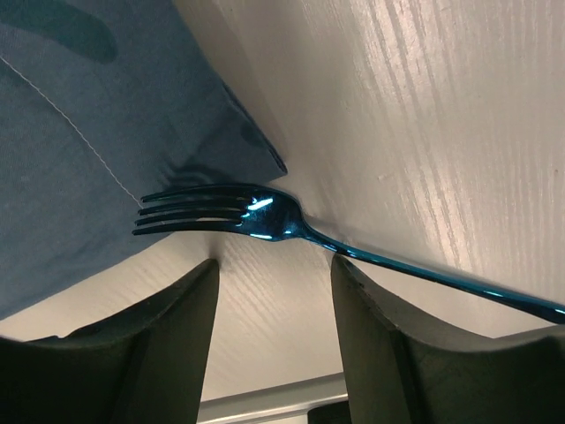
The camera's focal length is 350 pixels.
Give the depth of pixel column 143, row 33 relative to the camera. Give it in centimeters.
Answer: About 8.9 cm.
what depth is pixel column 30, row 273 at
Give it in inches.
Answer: I'd estimate 5.8 in.
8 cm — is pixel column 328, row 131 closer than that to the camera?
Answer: No.
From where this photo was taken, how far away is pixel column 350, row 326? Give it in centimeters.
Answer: Roughly 11.0 cm.
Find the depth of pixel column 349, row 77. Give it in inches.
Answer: I'd say 3.9 in.
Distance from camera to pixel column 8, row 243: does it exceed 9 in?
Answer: No.
